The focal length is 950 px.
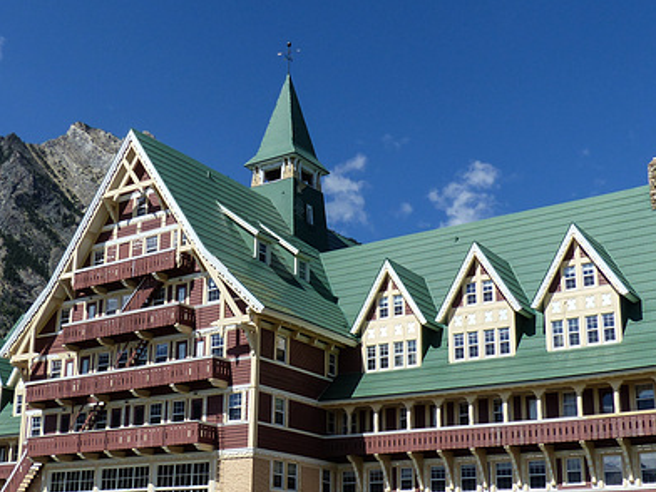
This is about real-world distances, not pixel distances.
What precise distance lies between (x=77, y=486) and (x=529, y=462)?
2311 centimetres

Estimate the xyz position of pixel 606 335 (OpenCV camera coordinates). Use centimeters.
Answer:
(1254, 406, 4333)

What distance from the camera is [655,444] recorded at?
132 ft

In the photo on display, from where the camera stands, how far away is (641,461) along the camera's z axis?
40497 mm

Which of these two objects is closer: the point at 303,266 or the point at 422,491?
the point at 422,491

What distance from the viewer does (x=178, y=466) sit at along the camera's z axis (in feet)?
150

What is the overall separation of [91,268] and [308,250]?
13.6 meters

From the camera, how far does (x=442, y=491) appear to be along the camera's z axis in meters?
45.0

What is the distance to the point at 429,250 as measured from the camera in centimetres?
5487

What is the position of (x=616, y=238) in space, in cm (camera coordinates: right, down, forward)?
(1434, -35, 4809)

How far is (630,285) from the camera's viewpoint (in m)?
44.9

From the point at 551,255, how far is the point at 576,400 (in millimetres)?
9613

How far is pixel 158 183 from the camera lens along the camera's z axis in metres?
50.8

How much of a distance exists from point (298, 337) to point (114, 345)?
10.3 metres

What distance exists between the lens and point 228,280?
151 feet

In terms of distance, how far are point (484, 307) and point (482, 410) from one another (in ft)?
17.2

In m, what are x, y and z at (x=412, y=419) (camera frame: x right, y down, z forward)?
(4.16, 8.55, 46.68)

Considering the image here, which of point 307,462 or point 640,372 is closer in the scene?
point 640,372

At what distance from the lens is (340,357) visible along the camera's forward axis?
51.2 metres

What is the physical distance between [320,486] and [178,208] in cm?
1604
